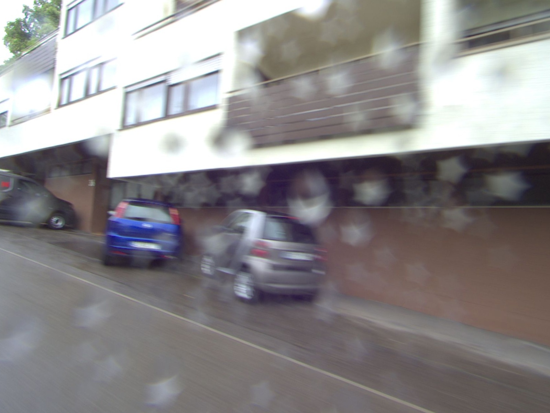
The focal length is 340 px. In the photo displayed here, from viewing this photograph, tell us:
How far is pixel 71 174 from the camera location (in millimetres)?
15159

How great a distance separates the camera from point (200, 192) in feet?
34.3

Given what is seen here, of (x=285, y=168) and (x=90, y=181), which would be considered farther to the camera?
(x=90, y=181)

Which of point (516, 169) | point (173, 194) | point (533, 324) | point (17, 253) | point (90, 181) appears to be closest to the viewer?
point (533, 324)

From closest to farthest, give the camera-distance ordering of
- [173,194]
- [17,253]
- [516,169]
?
[516,169] < [17,253] < [173,194]

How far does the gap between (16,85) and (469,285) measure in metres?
18.4

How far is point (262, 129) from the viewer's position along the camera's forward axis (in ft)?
22.3

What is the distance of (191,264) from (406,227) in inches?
203

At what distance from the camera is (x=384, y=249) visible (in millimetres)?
7079

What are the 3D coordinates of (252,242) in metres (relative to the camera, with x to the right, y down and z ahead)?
(-0.39, 0.60, 5.87)

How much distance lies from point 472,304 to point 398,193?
2467mm

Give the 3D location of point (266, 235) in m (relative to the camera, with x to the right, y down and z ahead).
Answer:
(-0.15, 0.48, 5.75)

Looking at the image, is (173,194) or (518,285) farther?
(173,194)

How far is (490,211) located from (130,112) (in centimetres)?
962

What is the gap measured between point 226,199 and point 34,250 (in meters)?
4.81

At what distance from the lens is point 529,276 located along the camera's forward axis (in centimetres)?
573

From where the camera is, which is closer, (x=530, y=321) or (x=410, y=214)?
(x=530, y=321)

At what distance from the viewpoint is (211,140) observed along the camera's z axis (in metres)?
7.81

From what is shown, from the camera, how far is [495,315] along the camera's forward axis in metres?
5.91

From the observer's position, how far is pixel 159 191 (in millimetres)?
11374

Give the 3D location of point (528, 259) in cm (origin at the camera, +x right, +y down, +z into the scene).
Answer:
(428, 86, 577)

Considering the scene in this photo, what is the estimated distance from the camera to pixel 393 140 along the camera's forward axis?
5501 millimetres

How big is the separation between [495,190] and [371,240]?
2.43 metres
